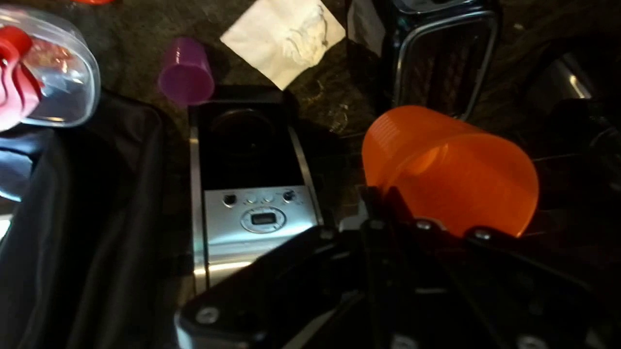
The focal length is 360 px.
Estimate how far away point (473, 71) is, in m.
0.498
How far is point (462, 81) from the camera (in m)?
0.516
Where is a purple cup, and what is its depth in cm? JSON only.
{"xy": [186, 84], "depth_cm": 53.2}
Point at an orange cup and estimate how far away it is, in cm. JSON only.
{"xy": [460, 173], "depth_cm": 23.2}
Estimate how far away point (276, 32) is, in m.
0.574
